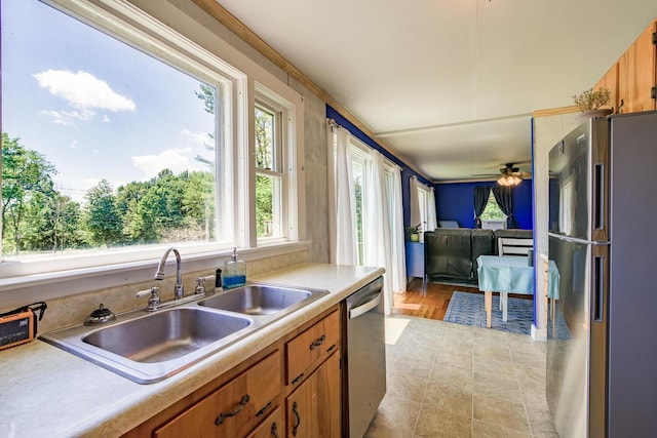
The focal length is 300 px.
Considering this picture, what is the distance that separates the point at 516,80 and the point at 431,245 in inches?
134

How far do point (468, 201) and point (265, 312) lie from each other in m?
9.25

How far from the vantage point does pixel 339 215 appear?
2891 mm

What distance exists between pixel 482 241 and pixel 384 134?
2.60 m

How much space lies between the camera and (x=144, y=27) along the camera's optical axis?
4.15 feet

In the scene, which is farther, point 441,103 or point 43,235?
point 441,103

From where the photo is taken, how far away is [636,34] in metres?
1.78

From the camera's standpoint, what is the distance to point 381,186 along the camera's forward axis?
3.92 metres

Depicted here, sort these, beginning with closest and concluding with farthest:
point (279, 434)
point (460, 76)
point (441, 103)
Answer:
point (279, 434), point (460, 76), point (441, 103)

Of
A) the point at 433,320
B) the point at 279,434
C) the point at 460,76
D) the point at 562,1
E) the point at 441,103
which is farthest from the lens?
the point at 433,320

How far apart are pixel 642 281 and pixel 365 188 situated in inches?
116

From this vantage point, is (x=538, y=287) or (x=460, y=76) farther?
(x=538, y=287)

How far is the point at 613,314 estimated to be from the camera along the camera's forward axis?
1.14 meters

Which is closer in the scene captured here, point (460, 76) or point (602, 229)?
point (602, 229)

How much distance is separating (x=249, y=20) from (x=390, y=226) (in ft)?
11.7

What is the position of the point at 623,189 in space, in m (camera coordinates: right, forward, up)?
(1.09, 1.12, 0.11)

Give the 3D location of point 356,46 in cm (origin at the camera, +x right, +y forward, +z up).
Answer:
(18, 191, 109)

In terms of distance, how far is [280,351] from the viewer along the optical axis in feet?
3.29

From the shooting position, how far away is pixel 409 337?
298cm

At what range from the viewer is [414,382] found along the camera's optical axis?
222 cm

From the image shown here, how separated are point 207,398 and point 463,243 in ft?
16.7

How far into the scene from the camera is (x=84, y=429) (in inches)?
19.6

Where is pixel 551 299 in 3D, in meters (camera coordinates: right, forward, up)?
(1.28, 1.73, -0.46)
